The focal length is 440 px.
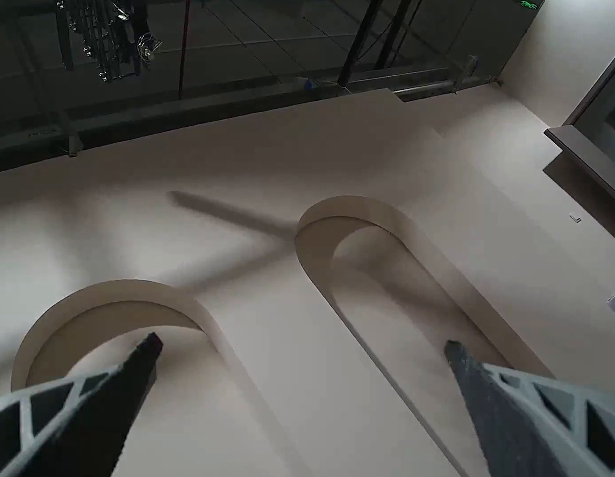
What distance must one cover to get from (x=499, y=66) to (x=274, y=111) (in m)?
3.321

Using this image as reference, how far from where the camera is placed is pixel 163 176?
220.0 centimetres

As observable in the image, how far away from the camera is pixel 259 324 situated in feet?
5.958

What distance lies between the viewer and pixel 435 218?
2.518m

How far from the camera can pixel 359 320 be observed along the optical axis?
2.189m

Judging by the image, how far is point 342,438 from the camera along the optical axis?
1605 millimetres

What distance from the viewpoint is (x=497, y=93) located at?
432.7cm

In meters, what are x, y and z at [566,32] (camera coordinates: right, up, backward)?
(2.388, 1.905, -3.698)

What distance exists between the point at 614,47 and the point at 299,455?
13.519 ft

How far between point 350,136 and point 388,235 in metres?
0.711

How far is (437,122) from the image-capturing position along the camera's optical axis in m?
3.627

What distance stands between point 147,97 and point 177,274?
3015 millimetres

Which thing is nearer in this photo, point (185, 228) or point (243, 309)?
point (243, 309)

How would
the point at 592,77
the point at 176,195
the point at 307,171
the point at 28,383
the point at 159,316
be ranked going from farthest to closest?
1. the point at 592,77
2. the point at 307,171
3. the point at 176,195
4. the point at 159,316
5. the point at 28,383

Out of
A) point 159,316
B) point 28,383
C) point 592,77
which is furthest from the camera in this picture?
point 592,77

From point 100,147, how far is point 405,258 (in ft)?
5.876

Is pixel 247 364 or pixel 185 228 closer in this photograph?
pixel 247 364

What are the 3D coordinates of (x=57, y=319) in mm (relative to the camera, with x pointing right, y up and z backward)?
(-1027, -329, -1702)

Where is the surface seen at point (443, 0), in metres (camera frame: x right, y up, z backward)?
(1.749, 3.082, -5.355)

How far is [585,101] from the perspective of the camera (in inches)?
149.77

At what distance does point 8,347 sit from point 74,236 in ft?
1.824

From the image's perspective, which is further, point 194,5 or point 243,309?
point 194,5

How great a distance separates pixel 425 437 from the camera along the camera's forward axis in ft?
5.534
